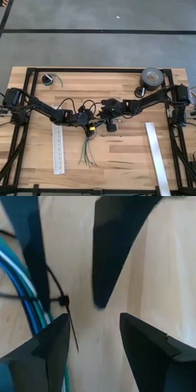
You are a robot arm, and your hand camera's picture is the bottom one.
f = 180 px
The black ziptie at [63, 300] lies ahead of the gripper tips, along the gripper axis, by 24 mm.
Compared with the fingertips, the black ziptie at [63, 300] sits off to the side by 21 mm to the left.
